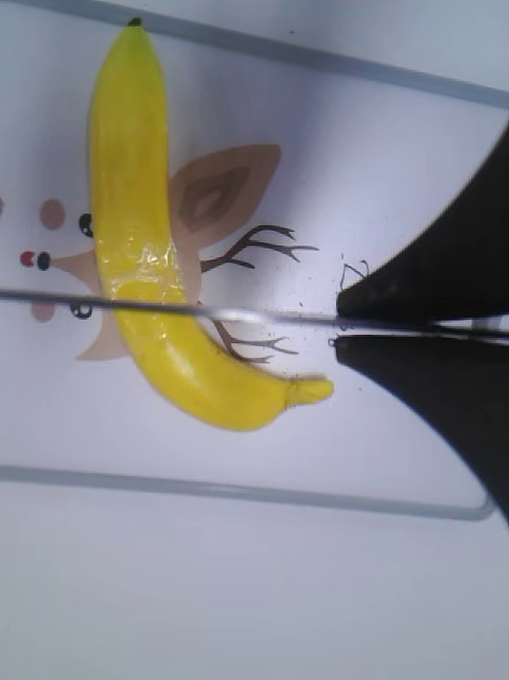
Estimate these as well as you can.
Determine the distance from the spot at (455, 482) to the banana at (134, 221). 8.7 inches
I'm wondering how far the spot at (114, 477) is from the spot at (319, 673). 6.9 inches
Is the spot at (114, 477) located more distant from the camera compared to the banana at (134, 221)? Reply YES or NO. YES
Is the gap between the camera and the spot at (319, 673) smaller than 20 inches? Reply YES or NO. YES
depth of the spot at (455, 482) 11.5 inches
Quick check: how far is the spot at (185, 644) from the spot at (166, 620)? 0.8 inches
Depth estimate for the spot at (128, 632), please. 11.3 inches
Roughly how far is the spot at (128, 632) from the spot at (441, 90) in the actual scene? 12.7 inches
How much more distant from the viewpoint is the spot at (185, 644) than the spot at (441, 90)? 1.7 inches
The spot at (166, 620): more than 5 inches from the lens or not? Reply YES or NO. YES
